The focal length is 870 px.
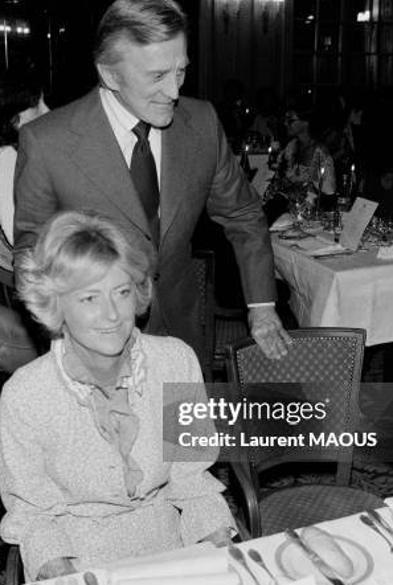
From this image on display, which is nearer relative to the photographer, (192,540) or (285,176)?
(192,540)

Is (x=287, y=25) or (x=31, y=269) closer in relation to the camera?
(x=31, y=269)

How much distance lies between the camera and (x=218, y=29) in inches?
411

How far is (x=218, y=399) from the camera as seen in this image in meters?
2.91

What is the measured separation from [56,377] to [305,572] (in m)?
0.72

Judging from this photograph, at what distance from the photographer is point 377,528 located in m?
1.75

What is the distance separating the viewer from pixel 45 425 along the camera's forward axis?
1953 mm

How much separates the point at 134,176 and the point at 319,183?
2.81 m

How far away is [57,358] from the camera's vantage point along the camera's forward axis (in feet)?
6.61

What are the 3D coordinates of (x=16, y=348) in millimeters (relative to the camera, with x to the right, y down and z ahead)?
(-590, 184, 2858)

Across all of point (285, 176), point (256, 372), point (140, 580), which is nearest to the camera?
point (140, 580)

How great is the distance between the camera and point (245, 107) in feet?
29.7

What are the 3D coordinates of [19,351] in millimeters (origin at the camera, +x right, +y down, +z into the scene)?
(-582, 193, 2860)

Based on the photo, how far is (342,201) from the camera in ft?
17.0

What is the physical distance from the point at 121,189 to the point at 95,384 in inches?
29.3

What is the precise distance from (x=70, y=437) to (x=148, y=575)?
0.52 metres

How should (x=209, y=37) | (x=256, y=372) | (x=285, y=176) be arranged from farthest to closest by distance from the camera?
(x=209, y=37) → (x=285, y=176) → (x=256, y=372)

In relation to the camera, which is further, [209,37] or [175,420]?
[209,37]

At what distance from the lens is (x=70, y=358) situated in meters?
2.02

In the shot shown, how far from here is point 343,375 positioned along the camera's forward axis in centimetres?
269

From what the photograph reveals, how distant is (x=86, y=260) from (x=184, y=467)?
0.56 m

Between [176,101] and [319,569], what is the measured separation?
1458 millimetres

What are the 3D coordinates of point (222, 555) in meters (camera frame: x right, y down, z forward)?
(0.05, 0.48, 1.60)
